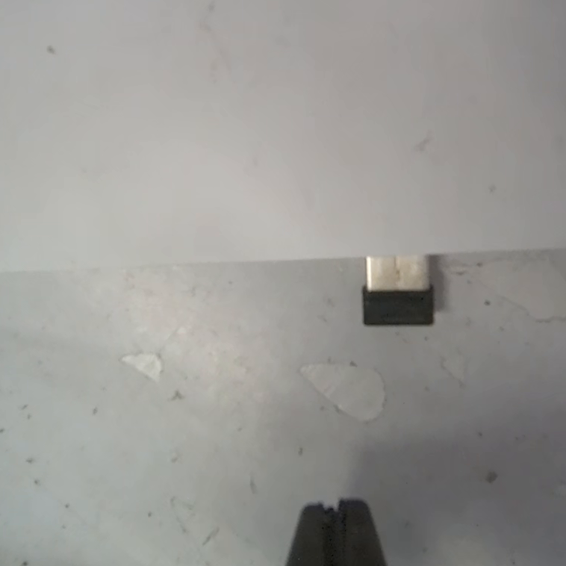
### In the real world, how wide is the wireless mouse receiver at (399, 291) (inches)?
0.6 in

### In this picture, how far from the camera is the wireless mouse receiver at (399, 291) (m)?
0.104 m

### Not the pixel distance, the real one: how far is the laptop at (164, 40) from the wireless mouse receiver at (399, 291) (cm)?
6.6 cm

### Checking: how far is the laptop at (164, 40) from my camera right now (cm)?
9.9 cm

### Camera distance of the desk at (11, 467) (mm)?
118 mm

